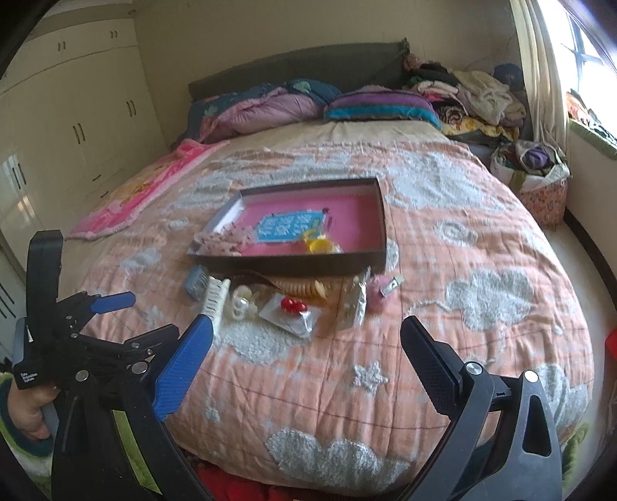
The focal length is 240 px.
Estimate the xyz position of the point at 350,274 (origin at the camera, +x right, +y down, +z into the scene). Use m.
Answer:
(0.057, 0.029, 0.302)

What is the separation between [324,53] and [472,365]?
228.2 cm

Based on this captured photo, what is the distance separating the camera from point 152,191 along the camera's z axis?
781 mm

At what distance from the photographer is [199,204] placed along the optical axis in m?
0.583

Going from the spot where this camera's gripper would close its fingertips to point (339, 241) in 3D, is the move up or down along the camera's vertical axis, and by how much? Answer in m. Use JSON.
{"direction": "up", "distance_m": 0.053}

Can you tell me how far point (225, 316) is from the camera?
29.6 cm

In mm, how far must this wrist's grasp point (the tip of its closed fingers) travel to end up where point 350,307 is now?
124

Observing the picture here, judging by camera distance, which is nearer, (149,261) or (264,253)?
(264,253)

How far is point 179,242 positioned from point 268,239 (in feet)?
0.694

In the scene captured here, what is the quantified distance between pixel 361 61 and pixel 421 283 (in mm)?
2067

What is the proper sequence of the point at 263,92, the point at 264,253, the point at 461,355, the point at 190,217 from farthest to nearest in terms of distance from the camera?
the point at 263,92 > the point at 190,217 > the point at 264,253 > the point at 461,355

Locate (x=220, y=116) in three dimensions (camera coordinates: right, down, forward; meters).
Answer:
(-0.521, -0.826, 1.193)

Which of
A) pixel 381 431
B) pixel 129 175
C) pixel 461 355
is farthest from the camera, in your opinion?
pixel 129 175

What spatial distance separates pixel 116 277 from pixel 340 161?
653mm

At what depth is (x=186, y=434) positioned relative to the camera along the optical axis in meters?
0.203

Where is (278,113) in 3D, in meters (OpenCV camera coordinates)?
(-0.165, -0.832, 1.240)

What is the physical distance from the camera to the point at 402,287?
0.275 meters

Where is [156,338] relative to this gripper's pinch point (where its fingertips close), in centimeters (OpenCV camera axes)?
(-11.9, 3.2, 2.1)

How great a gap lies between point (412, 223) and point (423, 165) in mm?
298

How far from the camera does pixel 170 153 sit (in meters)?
1.466

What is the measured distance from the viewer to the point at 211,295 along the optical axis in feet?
0.911

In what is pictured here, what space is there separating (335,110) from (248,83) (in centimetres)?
126.9

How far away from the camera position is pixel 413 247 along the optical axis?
32.0cm

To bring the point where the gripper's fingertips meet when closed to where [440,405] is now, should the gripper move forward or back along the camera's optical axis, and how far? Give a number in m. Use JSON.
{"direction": "back", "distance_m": 0.064}

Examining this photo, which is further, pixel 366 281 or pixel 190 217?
pixel 190 217

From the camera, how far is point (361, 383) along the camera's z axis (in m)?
0.200

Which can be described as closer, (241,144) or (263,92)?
(241,144)
